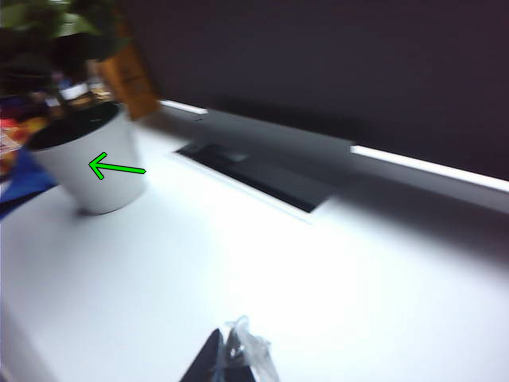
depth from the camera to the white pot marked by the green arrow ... 47.2 centimetres
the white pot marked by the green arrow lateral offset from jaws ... left by 21.7 centimetres
